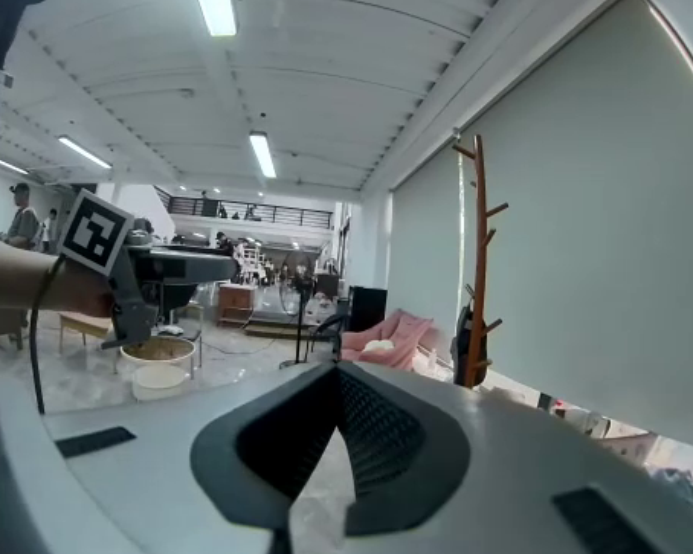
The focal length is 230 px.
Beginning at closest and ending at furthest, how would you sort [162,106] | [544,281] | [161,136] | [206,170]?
[544,281], [162,106], [161,136], [206,170]

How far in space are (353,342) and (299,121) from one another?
2671 millimetres

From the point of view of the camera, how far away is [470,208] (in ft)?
5.720

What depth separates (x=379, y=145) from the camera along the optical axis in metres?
2.909

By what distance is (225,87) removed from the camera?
5.509 ft

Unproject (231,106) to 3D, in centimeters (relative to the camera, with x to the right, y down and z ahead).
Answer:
(-127.5, -186.6, 196.9)

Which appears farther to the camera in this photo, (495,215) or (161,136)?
(161,136)

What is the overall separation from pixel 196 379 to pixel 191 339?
17.08 inches

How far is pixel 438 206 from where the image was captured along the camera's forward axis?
7.369ft

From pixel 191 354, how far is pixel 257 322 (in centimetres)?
217.8

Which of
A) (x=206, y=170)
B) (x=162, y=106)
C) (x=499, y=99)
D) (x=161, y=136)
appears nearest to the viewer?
(x=499, y=99)

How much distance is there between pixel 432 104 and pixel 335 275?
134.95 inches

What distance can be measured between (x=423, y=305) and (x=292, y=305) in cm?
284.7

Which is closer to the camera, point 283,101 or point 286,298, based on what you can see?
point 283,101

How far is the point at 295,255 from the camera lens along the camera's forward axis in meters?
4.519

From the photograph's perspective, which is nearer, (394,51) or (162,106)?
(394,51)

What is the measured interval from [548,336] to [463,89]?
6.278ft

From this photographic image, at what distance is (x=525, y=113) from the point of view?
1085mm

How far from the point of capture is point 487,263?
1.561 m

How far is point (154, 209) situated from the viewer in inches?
172.97

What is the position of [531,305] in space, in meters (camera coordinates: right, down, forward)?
(1.102, 0.194, 1.174)

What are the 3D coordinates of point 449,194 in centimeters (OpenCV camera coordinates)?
(100.9, -78.5, 205.0)

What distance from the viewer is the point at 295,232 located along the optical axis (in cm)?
488.4
